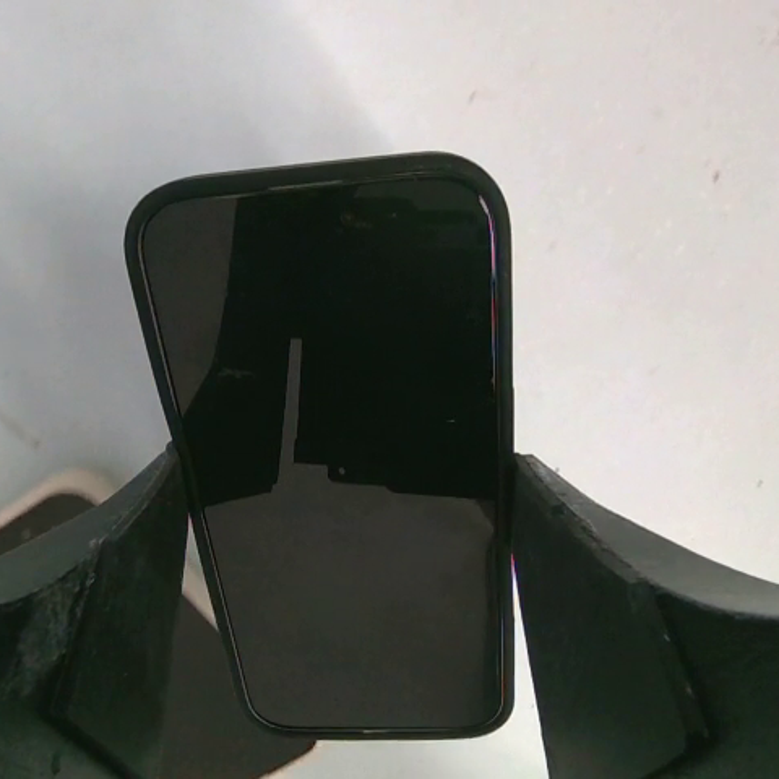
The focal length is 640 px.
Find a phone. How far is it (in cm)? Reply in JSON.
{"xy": [323, 304], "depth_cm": 12.6}
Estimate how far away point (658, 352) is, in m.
0.216
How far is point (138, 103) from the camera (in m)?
0.172
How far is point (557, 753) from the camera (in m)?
0.113
